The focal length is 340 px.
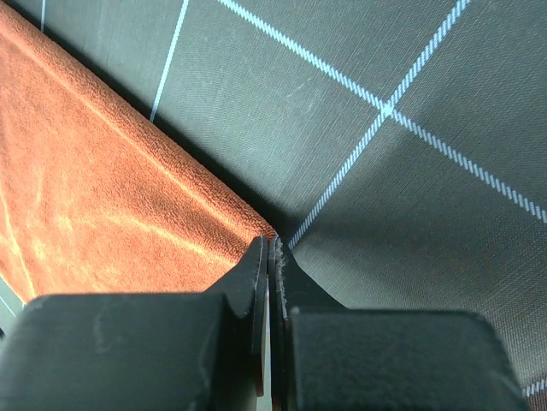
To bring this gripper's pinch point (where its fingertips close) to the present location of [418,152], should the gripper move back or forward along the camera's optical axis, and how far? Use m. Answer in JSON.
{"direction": "back", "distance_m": 0.029}

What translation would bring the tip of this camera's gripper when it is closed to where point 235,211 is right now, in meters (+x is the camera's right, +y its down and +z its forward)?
(-0.016, -0.015, 0.009)

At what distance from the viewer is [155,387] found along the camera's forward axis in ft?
0.09

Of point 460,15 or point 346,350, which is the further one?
point 460,15

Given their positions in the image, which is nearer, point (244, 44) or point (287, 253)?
point (287, 253)

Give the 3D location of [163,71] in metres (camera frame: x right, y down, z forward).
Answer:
(-0.057, -0.069, 0.171)

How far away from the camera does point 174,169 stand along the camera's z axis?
0.17 metres

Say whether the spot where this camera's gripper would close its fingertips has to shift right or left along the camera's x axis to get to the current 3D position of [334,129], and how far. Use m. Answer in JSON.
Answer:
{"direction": "right", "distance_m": 0.027}

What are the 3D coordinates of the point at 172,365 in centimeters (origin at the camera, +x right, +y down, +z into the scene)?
(-0.9, 1.5, 3.0)

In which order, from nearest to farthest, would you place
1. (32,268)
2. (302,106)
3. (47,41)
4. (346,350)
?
(346,350)
(302,106)
(47,41)
(32,268)

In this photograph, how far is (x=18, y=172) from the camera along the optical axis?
26.6 centimetres

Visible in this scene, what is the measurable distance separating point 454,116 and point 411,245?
0.05m

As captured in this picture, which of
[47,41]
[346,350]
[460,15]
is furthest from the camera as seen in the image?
[47,41]

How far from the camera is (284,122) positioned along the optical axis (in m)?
0.14

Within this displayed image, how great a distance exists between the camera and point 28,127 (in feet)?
0.79

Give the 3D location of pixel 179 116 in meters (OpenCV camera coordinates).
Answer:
(-0.050, -0.046, 0.174)

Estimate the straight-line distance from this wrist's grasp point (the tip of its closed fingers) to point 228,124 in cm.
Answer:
6.0

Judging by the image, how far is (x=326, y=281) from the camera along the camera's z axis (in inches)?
6.16

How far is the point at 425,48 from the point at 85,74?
183 mm

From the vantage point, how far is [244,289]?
86 millimetres

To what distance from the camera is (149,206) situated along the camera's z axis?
18.7 cm

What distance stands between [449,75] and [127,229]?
0.18 metres

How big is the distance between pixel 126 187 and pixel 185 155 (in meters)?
0.05

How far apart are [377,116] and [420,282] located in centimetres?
6.7

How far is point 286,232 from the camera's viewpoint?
0.16m

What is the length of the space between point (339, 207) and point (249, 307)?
0.08m
